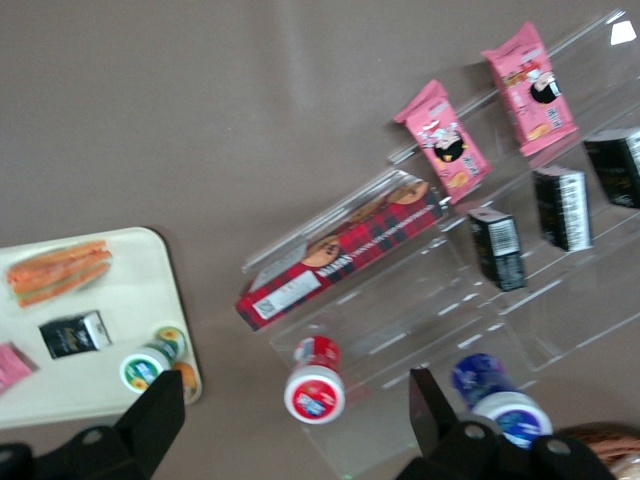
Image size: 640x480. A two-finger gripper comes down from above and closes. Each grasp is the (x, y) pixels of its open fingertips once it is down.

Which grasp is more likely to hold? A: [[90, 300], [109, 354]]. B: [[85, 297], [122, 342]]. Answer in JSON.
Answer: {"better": "A", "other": "slips"}

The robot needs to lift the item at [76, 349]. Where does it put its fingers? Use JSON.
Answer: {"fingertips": [[69, 306], [87, 354]]}

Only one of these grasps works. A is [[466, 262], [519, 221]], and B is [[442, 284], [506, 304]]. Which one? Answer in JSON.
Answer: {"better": "A", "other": "misses"}

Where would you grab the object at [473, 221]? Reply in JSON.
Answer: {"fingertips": [[459, 236], [527, 256]]}

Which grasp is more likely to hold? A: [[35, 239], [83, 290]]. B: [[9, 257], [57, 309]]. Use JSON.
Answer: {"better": "B", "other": "slips"}

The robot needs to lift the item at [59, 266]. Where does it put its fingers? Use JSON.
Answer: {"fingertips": [[26, 256], [43, 305]]}

